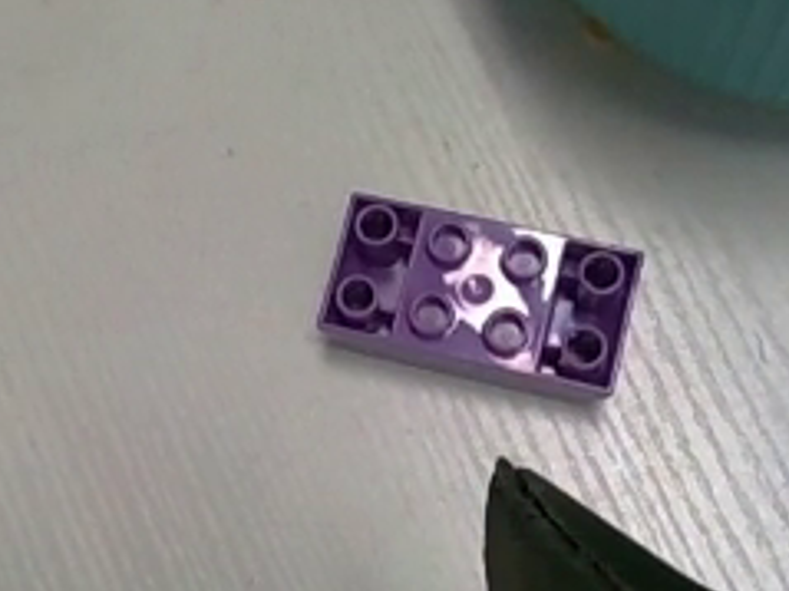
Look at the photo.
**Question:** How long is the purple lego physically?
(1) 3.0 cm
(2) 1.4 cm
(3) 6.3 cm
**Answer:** 3

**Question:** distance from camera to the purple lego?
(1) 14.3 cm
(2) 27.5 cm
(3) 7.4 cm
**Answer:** 2

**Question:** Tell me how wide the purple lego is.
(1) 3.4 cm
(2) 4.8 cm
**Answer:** 1

